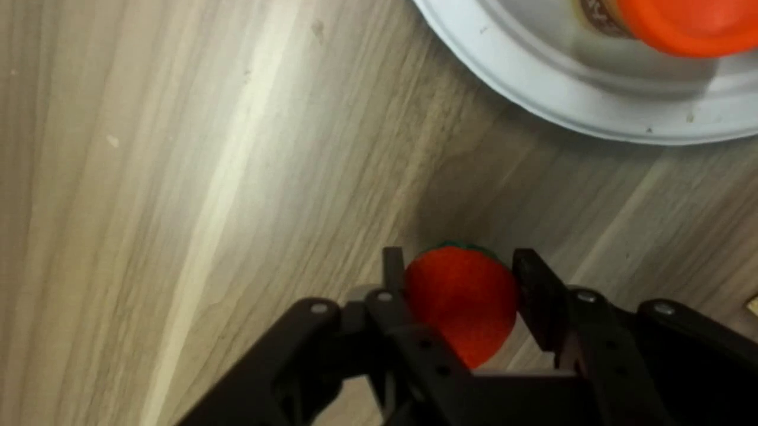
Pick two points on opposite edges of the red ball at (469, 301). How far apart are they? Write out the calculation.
Real span: about 4.2 cm
Edges: (421, 254), (507, 337)
Apparent span = sqrt((507 - 421)^2 + (337 - 254)^2) = 120 px
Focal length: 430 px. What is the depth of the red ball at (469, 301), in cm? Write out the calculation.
Distance = focal length * real span / apparent span = 430 * 4.2 / 120 = 15.1 cm
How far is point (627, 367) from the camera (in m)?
0.089
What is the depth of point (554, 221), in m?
0.185
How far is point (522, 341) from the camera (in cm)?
20.8
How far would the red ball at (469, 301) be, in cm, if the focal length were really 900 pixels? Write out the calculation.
Distance = focal length * real span / apparent span = 900 * 4.2 / 120 = 31.5 cm
